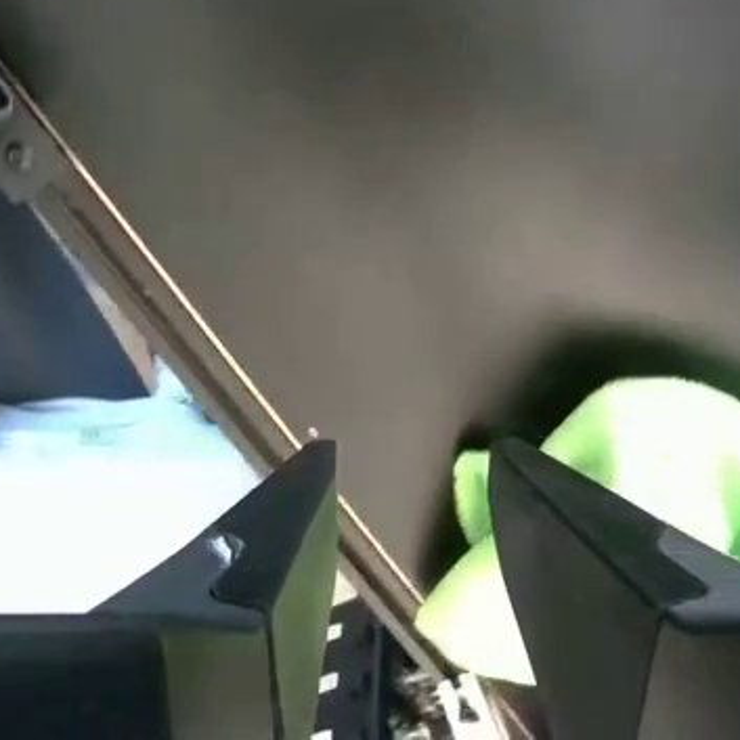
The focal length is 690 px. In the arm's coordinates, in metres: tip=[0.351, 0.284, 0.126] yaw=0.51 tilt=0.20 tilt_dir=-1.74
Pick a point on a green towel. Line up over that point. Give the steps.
Green towel: at (705, 489)
Spot straight below the gripper: (451, 225)
Offset right in the picture: about 0.081 m
Offset up in the picture: about -0.062 m
Picture right, in the arm's axes = (cos(yaw), sin(yaw)) = (cos(0.51), sin(0.51)) = (0.873, 0.488)
Picture up, in the arm's axes = (-sin(yaw), cos(yaw)) = (-0.488, 0.873)
Move = offset right * picture right + offset up * picture up = 0.081 * (0.873, 0.488) + (-0.062) * (-0.488, 0.873) = (0.101, -0.015) m
Target = tip + move = (0.351, 0.284) + (0.101, -0.015) = (0.452, 0.269) m
Length of the move = sqrt(0.101^2 + (-0.015)^2) = 0.102 m
Lined up before moving (within 0.02 m)? 0.102 >= 0.02, so no
